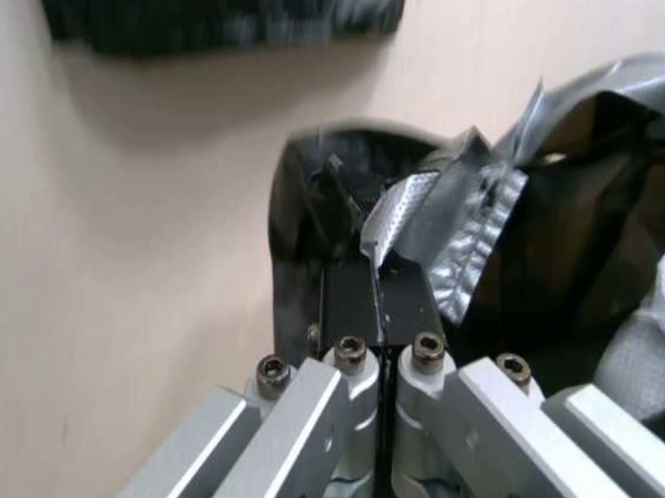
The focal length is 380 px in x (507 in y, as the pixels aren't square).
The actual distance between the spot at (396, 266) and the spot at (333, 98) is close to 28.3 centimetres.
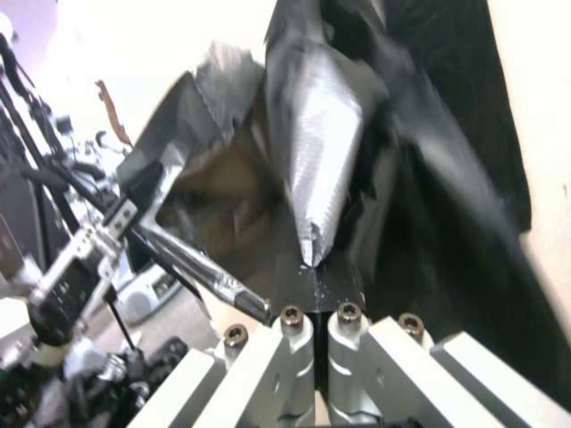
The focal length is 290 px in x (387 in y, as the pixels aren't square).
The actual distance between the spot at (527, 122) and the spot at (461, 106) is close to 8.2 centimetres.
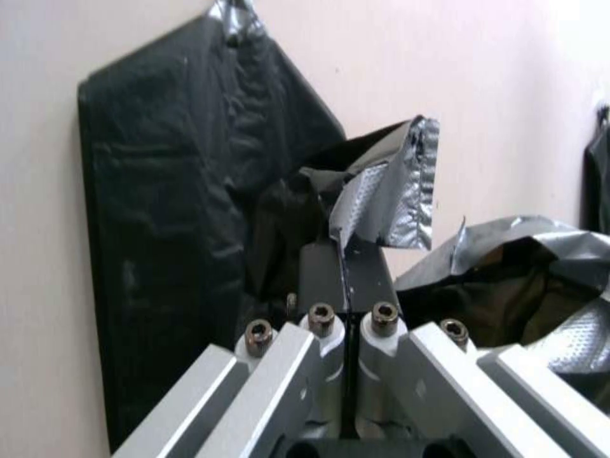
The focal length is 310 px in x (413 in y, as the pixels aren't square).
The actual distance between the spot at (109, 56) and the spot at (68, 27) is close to 3.3 centimetres.
